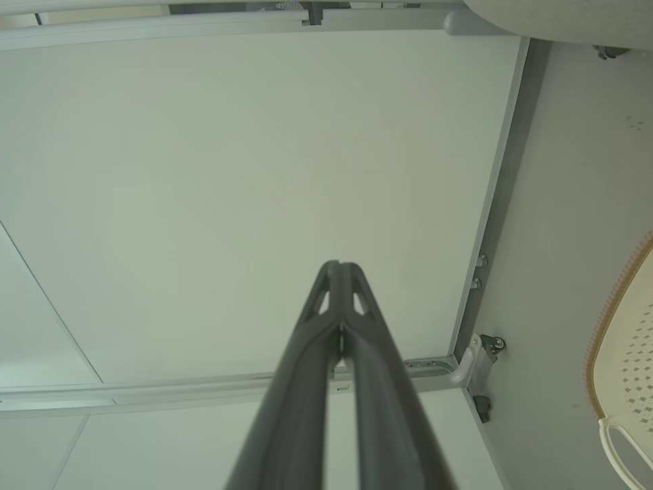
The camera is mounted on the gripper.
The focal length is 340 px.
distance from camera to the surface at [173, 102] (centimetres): 66.9
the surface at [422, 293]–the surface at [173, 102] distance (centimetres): 79.2
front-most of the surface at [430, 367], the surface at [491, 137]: surface at [491, 137]
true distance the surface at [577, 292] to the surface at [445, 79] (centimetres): 49.7
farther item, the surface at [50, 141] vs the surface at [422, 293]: surface at [422, 293]
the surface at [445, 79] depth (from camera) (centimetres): 67.1
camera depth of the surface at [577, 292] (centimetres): 63.6
